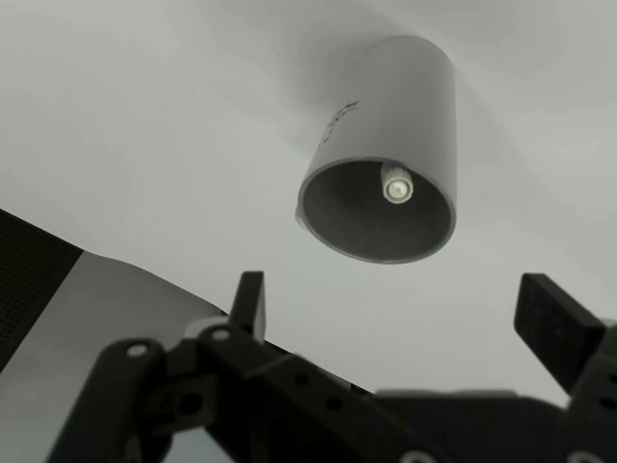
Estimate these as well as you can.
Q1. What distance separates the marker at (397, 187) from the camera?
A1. 215 mm

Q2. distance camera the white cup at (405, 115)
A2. 242 mm

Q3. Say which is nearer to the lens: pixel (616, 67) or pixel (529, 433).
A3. Pixel (529, 433)

